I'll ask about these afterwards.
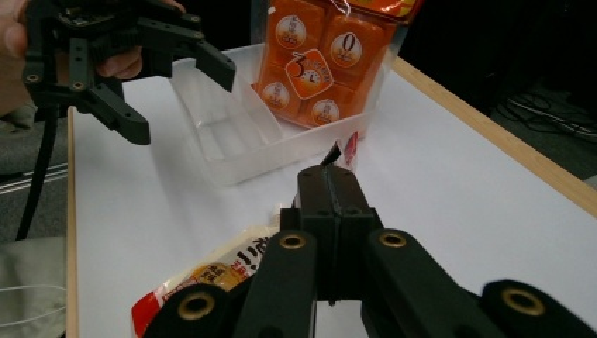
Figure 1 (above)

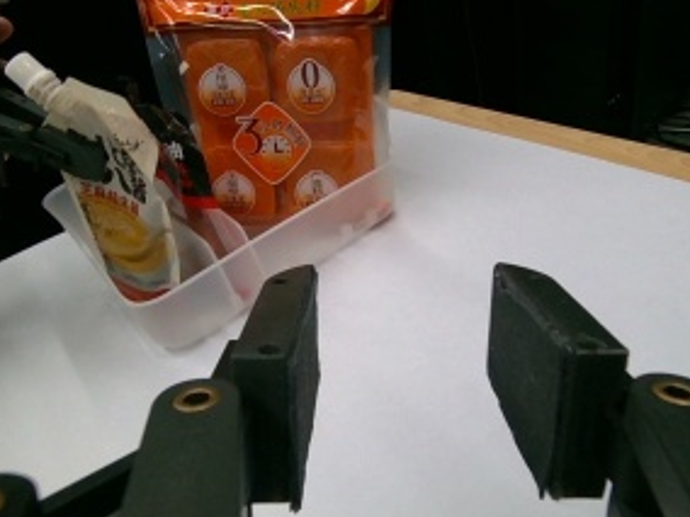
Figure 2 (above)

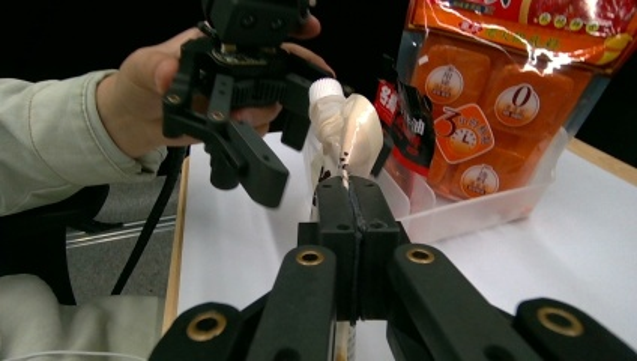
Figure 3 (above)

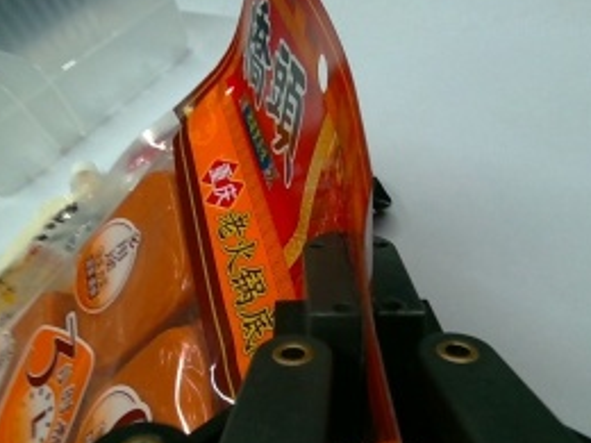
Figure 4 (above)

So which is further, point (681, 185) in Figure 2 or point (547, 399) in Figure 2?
point (681, 185) in Figure 2

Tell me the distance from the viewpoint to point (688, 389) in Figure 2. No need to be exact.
approx. 7 cm

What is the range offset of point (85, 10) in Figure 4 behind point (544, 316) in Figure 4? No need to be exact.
approx. 30 cm

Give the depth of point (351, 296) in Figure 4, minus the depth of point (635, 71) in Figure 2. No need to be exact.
-139 cm

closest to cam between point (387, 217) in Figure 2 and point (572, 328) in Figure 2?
point (572, 328) in Figure 2

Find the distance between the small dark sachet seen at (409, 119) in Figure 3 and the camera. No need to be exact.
approx. 26 cm

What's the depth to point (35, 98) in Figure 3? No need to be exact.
approx. 26 cm

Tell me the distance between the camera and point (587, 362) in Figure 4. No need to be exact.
approx. 18 cm

